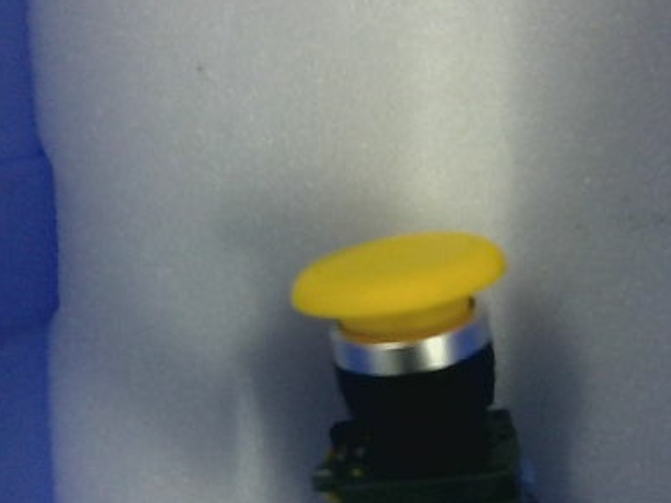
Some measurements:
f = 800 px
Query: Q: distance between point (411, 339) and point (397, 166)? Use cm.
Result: ~4.2 cm
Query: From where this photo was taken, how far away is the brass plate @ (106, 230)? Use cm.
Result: I can't find the brass plate in this picture.
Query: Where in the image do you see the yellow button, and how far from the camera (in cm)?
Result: (401, 368), 13.4 cm
